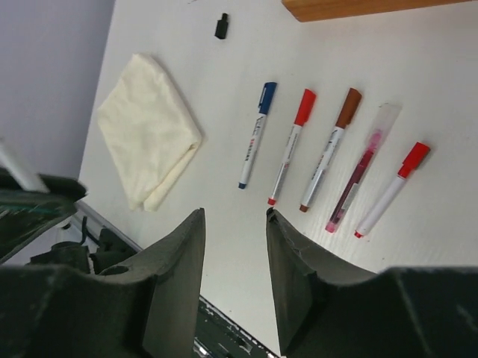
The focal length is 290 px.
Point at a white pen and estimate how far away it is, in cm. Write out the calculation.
Pixel: (269, 87)
Opposite edges: (241, 188), (271, 82)
Size in the image = √((271 - 241)² + (188 - 82)²) = 110 px
Actual size ≈ 13.8 cm
Distance from the camera = focal length × actual size / size in the image = 290 × 13.8 / 110 = 36.4 cm
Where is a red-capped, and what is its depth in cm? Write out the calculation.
Pixel: (309, 97)
Opposite edges: (299, 125), (311, 91)
Size in the image = √((311 - 299)² + (125 - 91)²) = 36 px
Actual size ≈ 4.0 cm
Distance from the camera = focal length × actual size / size in the image = 290 × 4.0 / 36 = 32.2 cm
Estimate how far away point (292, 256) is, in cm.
8.6
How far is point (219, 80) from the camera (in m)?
0.423
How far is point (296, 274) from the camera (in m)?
0.072
